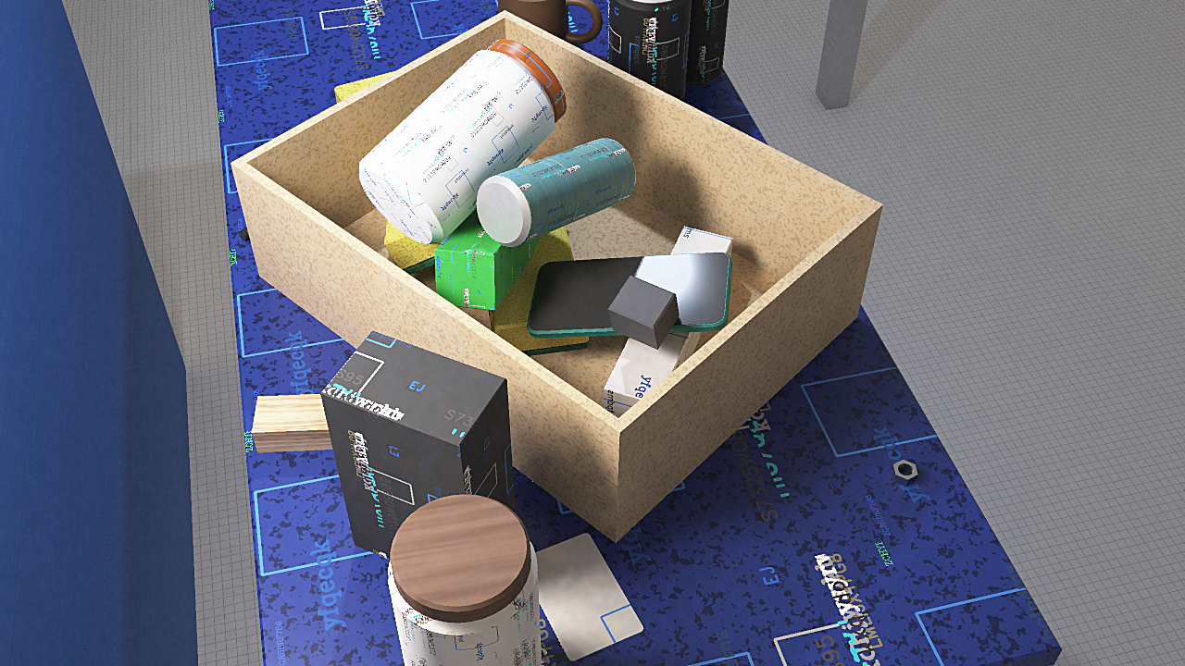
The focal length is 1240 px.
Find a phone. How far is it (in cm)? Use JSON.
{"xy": [597, 282], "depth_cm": 96.0}
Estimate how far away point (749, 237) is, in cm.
104.1
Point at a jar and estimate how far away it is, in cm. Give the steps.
Position in the image: (466, 585)
Edges: (389, 584), (537, 578)
Size in pixels = sqrt((537 - 389)^2 + (584 - 578)^2) = 148 px
True size ≈ 8.0 cm
Distance = focal length * true size / size in pixels = 1240 * 8.0 / 148 = 67.0 cm
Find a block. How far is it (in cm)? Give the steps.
Position in the image: (643, 312)
Edges: (614, 299), (672, 324)
Size in pixels = sqrt((672 - 614)^2 + (324 - 299)^2) = 63 px
True size ≈ 4.6 cm
Distance = focal length * true size / size in pixels = 1240 * 4.6 / 63 = 90.5 cm
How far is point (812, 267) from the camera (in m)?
0.88
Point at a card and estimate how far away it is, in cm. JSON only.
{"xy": [582, 598], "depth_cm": 82.9}
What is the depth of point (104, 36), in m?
2.87
